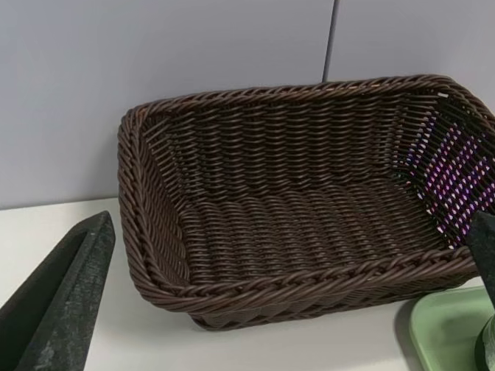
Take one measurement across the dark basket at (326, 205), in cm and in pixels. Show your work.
Physical size ≈ 19.0 cm
Edges: (325, 83), (358, 308)
Apparent size = √((358 − 325)² + (308 − 83)²) = 227 px
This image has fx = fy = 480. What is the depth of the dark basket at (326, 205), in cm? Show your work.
Depth = focal length × physical size / apparent size = 480 × 19.0 / 227 = 40.2 cm
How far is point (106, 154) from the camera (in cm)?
42.2
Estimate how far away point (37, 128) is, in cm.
39.2
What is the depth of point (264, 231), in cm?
42.3
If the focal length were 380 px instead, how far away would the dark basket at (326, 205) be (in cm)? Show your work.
Depth = focal length × physical size / apparent size = 380 × 19.0 / 227 = 31.8 cm
